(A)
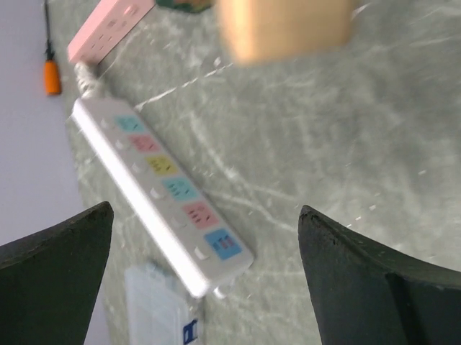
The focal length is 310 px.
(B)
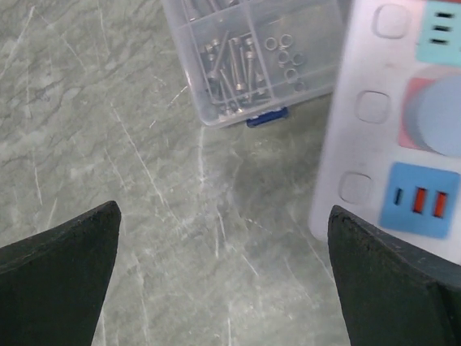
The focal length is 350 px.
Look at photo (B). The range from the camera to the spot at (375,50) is 0.170 meters.
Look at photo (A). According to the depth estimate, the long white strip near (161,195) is 0.337 meters from the camera.
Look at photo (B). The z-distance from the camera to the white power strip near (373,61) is 0.171 meters.
